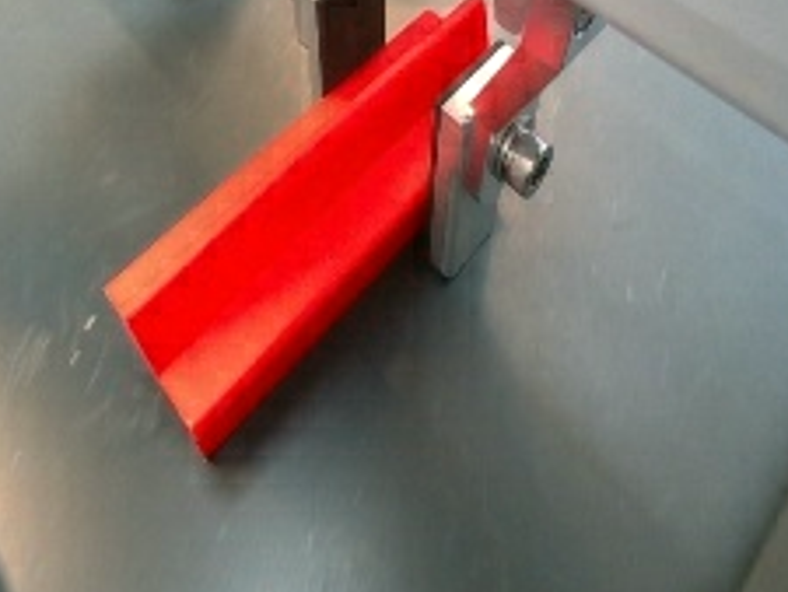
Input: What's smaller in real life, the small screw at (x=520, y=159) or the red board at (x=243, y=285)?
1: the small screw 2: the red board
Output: 1
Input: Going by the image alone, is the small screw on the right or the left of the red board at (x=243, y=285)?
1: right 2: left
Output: 1
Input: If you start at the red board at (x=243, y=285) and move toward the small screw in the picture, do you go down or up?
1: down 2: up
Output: 2
